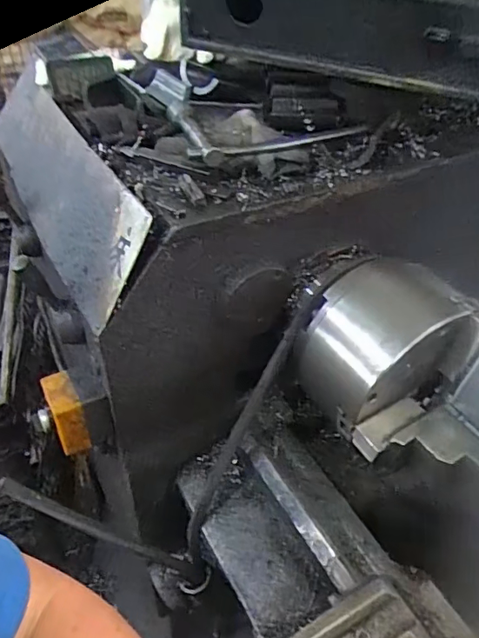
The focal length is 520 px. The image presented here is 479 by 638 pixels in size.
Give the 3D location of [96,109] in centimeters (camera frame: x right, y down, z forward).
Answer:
(-17.7, -25.9, 65.6)

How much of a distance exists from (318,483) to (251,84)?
57.7cm

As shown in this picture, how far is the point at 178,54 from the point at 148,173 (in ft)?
0.884

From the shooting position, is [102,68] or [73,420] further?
[102,68]

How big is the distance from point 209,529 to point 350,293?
374 mm

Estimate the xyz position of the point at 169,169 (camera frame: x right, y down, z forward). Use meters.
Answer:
(-0.076, -0.162, 0.568)

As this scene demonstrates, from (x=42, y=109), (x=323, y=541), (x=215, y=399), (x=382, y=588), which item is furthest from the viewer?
(x=42, y=109)

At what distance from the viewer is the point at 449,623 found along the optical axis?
0.527 m

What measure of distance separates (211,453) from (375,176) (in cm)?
43.7

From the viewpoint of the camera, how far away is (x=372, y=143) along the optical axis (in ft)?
2.070

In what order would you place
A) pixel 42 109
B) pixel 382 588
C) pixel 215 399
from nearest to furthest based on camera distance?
pixel 382 588
pixel 215 399
pixel 42 109

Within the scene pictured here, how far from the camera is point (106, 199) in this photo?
1.815 ft

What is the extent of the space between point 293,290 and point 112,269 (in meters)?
0.208

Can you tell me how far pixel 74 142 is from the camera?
630mm

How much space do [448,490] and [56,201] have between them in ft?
2.107

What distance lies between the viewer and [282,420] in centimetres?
72.0

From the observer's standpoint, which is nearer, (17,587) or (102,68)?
(17,587)

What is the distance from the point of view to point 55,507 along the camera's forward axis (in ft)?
2.119

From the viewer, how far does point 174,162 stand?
56.4 cm

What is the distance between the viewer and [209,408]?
0.673 meters

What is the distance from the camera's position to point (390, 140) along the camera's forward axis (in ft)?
2.190

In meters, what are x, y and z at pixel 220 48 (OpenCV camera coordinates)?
(-0.022, -0.314, 0.611)

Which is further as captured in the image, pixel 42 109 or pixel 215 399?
pixel 42 109
